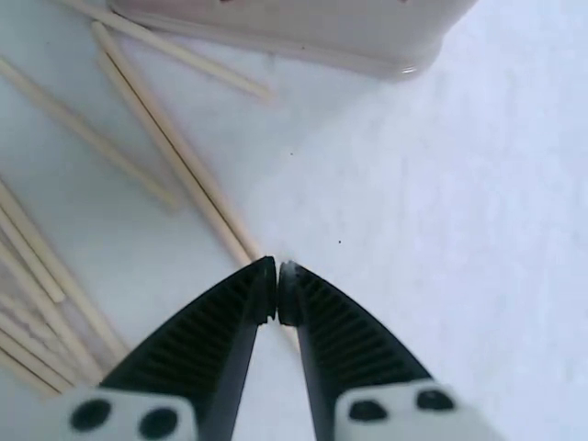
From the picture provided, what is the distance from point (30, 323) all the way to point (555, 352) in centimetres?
23.0

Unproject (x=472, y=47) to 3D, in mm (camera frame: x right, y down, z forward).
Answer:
(80, -73, 182)

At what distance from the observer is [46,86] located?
0.608ft

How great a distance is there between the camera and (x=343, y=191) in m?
0.183

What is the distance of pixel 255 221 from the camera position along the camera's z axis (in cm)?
18.3

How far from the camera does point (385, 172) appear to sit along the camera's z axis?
0.183 m

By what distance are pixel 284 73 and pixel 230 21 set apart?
31 millimetres

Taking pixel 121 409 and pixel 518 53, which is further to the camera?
pixel 518 53

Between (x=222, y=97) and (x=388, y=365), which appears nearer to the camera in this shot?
(x=388, y=365)

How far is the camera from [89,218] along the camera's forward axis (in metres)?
0.185

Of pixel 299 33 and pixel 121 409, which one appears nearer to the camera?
pixel 121 409

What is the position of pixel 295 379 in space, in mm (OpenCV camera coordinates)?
(3, 72, 183)

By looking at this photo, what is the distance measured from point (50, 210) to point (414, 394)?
0.171m

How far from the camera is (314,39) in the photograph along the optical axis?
168 millimetres

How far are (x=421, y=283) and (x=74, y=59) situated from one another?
18.2 centimetres

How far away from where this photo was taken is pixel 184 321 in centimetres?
10.4

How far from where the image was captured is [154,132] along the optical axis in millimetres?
184

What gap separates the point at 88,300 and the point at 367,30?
6.30 inches

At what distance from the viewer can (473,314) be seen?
18.2cm

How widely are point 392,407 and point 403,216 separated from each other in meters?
0.116

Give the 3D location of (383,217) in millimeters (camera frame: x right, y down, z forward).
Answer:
(41, 1, 183)
